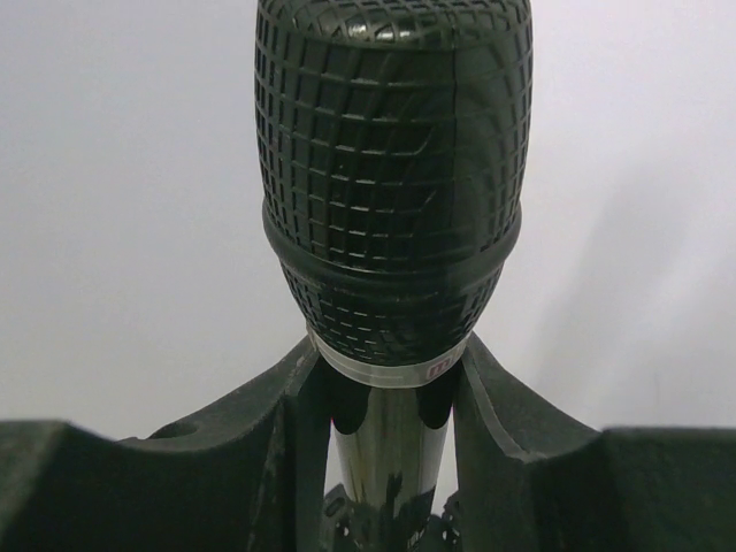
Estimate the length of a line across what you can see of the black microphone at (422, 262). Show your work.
Real size ~ 3.9 cm
Edges: (281, 262), (503, 262)
Size in the image = 503 - 281 = 222 px
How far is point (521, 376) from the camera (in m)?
0.367
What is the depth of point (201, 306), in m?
0.304
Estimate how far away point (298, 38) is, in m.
0.065
